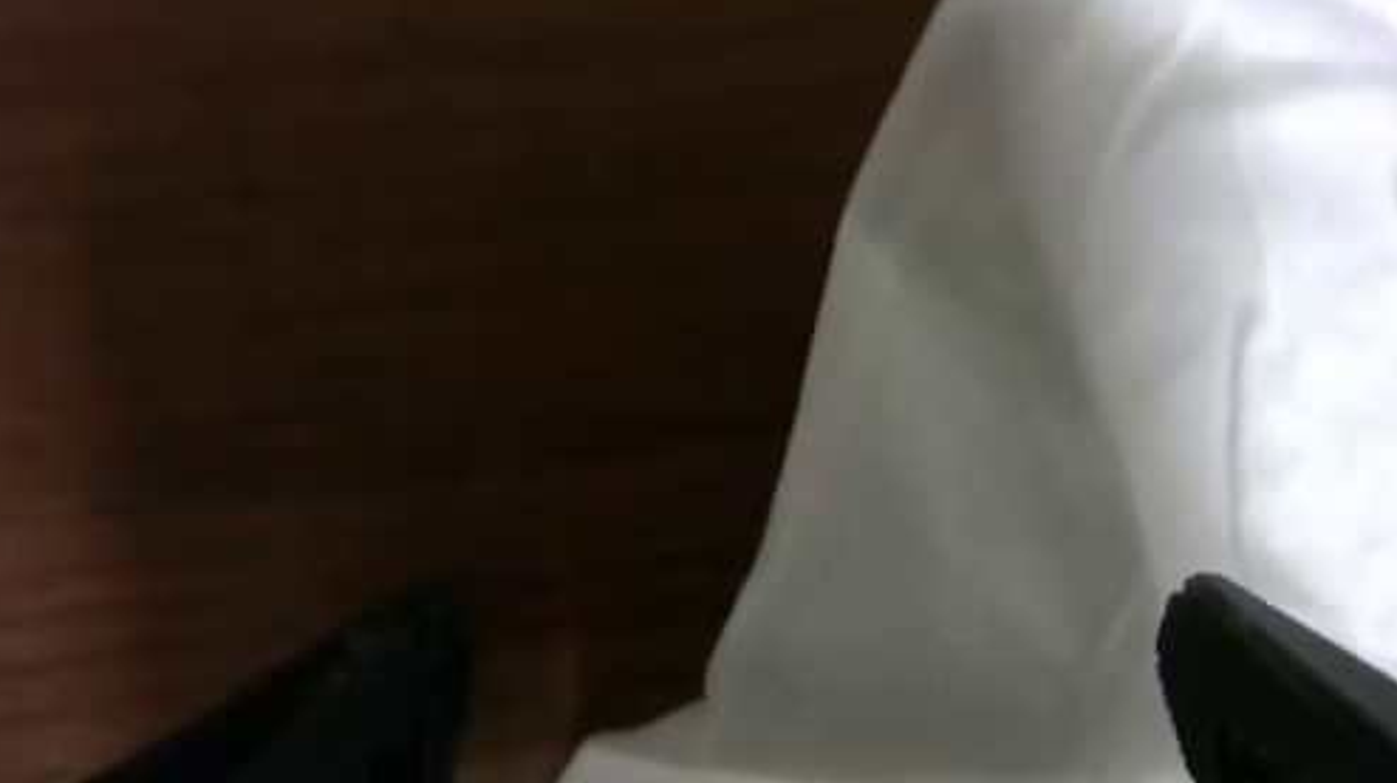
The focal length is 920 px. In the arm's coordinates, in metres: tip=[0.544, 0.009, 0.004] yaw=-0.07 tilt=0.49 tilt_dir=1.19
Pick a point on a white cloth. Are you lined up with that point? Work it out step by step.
White cloth: at (1271, 329)
Going straight down, the gripper lands at: (798, 595)
Offset right in the image ≈ 0.058 m
Offset up in the image ≈ 0.031 m
Image right, in the arm's axes = (cos(yaw), sin(yaw)) = (cos(-0.07), sin(-0.07)) = (0.998, -0.070)
Image up, in the arm's axes = (-sin(yaw), cos(yaw)) = (0.070, 0.998)
Move = offset right × image right + offset up × image up = 0.058 × (0.998, -0.070) + 0.031 × (0.070, 0.998) = (0.060, 0.027) m
New position = tip + move = (0.544, 0.009) + (0.060, 0.027) = (0.604, 0.036) m
Distance to move = √(0.060² + 0.027²) = 0.066 m
Lined up (within 0.02 m)? 0.066 ≥ 0.02, so no
